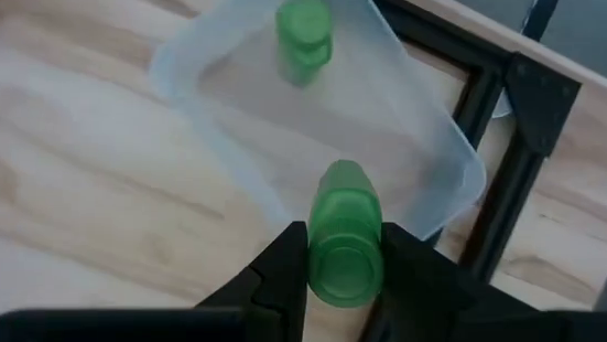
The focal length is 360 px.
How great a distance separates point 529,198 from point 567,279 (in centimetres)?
8.0

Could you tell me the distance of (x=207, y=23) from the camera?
256 millimetres

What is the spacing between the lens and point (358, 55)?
0.265 metres

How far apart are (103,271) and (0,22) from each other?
185 millimetres

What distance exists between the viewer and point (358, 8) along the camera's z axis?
0.221 m

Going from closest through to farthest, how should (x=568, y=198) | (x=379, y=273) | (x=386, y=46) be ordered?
(x=379, y=273), (x=386, y=46), (x=568, y=198)

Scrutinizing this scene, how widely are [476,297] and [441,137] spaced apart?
7.73 inches

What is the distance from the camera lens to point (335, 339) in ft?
0.935

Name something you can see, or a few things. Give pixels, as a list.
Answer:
- clear tub (420, 141)

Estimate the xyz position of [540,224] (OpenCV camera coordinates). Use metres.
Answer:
(0.197, 0.044, 0.290)

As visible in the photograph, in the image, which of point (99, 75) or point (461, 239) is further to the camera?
point (461, 239)

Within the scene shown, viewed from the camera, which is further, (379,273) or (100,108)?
(100,108)

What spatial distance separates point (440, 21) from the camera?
254 millimetres

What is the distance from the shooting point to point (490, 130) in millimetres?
282

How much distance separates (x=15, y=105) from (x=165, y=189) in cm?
11.6

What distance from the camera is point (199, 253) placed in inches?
10.68

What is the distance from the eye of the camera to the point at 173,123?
261mm

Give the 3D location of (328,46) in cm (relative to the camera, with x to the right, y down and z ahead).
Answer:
(1.3, -6.3, 18.4)
